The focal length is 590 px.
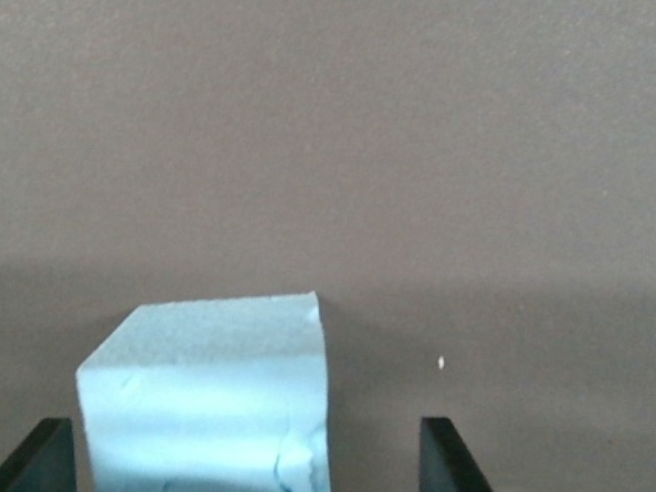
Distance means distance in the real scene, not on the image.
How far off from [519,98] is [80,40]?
139mm

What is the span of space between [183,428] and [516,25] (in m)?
0.15

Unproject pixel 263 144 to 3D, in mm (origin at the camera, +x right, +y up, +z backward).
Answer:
(-21, 32, -184)

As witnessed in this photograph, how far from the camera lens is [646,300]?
20.3 cm

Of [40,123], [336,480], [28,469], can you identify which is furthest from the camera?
[336,480]

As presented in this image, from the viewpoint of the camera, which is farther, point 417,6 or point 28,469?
point 417,6

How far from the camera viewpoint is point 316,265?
19.2 cm

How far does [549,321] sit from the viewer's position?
0.20 metres

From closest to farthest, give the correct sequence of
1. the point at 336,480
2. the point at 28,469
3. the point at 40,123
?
1. the point at 28,469
2. the point at 40,123
3. the point at 336,480

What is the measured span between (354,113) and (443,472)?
107 mm

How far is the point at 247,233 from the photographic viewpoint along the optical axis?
188 millimetres

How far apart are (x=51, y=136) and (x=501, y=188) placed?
144mm

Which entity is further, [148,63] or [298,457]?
[148,63]

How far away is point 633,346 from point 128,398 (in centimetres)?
16.5

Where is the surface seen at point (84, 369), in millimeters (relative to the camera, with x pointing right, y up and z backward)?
(-53, -27, -125)

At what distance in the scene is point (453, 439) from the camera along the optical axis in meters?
0.14

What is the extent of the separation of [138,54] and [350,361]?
0.12 metres

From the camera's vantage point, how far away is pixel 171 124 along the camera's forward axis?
18.1 centimetres

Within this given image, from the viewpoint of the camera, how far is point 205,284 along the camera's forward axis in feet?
0.62

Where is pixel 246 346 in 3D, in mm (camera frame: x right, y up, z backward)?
(-20, -24, -139)

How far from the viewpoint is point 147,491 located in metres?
0.13

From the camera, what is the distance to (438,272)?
19.6 cm

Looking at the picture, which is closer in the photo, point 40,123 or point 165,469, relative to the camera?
point 165,469
